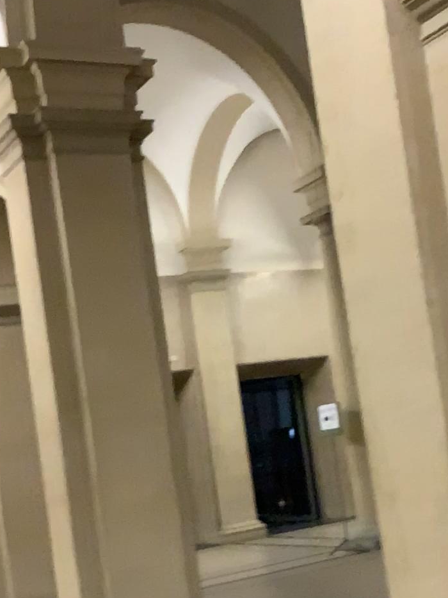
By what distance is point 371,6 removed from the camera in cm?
424

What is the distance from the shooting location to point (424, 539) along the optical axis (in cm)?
409

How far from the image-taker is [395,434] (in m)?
4.18

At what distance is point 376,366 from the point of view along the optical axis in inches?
167

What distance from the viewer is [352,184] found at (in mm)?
4368

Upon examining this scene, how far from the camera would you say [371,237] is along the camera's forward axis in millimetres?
4259

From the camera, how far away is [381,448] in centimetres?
426
